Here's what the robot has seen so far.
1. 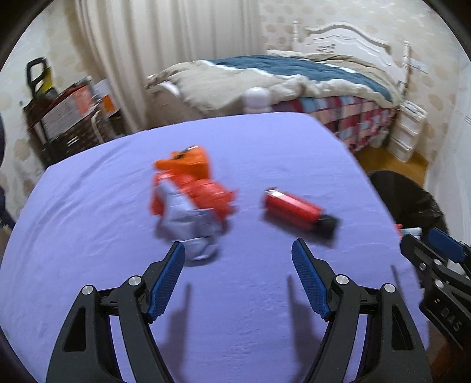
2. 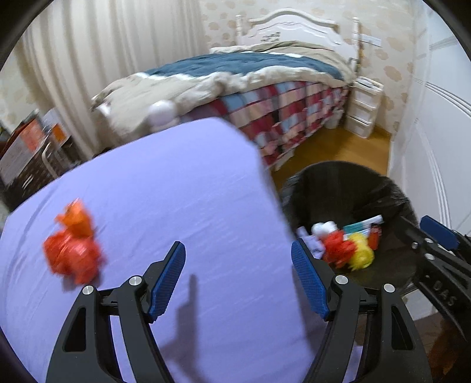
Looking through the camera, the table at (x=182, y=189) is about 191 mm away.
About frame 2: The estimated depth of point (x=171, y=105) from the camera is 303 mm.
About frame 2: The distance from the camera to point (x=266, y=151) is 683 mm.
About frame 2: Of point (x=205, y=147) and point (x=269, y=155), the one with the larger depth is point (x=269, y=155).
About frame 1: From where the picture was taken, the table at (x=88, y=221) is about 181 mm away.
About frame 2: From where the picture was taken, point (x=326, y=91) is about 913 mm away.
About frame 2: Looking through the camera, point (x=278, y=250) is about 135 mm away.
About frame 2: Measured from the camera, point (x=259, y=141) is 625 mm away.
